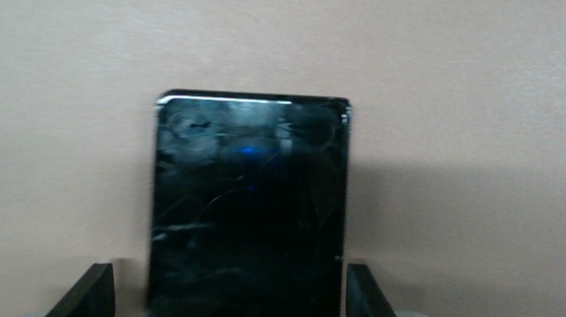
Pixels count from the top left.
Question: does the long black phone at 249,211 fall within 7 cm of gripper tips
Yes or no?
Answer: Yes

